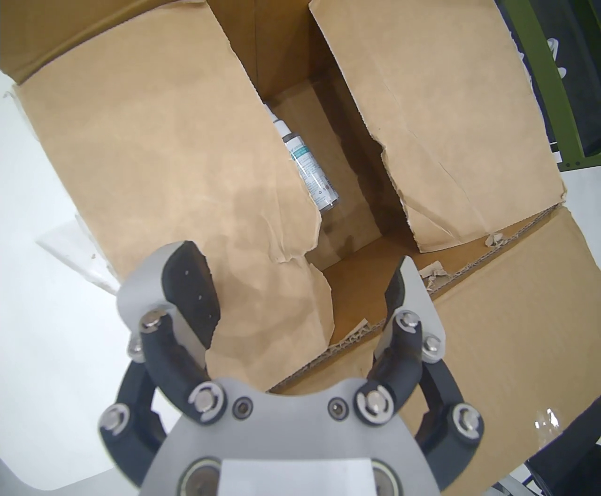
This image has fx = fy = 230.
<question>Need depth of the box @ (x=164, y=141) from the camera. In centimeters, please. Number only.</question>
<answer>12.2</answer>
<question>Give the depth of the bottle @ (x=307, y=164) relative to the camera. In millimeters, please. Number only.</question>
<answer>252</answer>
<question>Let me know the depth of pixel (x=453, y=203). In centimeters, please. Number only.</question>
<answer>17.6</answer>
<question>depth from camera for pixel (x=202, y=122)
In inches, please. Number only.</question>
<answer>4.9</answer>
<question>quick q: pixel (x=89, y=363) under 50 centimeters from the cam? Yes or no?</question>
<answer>Yes</answer>
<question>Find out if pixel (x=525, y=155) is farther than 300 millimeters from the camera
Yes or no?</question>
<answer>No</answer>
